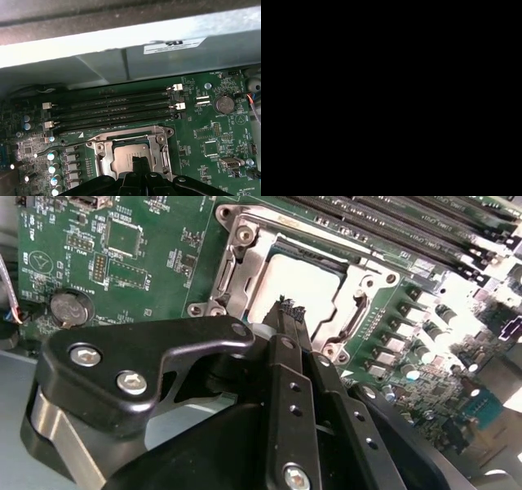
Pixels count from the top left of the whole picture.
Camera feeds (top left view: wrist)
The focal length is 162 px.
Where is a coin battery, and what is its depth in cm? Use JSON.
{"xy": [223, 104], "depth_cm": 18.2}
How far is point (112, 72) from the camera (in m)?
0.124
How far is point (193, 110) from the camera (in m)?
0.189
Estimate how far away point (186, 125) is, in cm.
18.8
